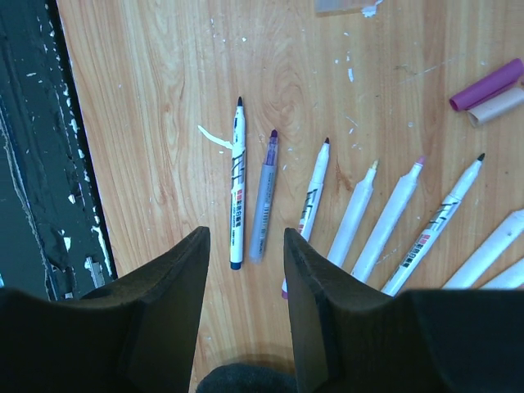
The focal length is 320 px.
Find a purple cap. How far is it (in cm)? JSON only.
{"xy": [499, 81], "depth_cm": 19.8}
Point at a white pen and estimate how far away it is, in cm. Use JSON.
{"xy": [452, 201], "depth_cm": 22.2}
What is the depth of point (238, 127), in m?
0.232
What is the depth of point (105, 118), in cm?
25.4
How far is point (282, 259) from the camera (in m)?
0.262
